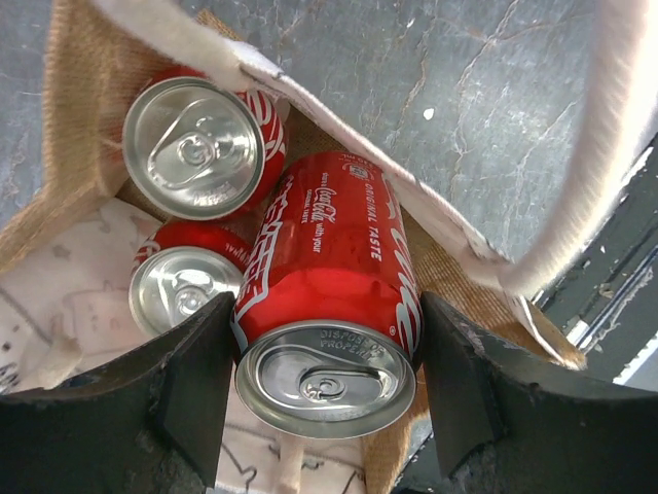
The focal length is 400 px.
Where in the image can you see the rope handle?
(607, 135)

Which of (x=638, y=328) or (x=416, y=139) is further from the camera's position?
(x=638, y=328)

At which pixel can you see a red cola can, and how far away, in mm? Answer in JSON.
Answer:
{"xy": [329, 258], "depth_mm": 117}

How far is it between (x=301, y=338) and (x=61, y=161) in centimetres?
9.2

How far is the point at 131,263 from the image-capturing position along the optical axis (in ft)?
0.748

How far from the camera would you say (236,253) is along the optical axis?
0.579ft

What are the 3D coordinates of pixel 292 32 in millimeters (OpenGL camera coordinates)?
(-26, 130, -242)

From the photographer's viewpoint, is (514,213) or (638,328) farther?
(638,328)

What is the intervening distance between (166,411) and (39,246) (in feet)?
0.459

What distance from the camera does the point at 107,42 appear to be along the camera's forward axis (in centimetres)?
12.1

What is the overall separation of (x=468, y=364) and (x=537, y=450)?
0.095 feet

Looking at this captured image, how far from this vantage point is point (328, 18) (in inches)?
9.46

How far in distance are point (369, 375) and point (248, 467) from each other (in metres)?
0.099

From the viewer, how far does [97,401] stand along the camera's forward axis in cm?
5.7

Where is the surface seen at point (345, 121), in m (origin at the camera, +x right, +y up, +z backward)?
(0.007, 0.081, -0.263)

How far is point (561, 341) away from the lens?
0.151 m

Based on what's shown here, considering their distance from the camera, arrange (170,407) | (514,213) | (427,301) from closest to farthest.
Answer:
(170,407) → (427,301) → (514,213)

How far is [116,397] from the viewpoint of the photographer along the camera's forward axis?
63 mm

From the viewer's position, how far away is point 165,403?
0.079 m
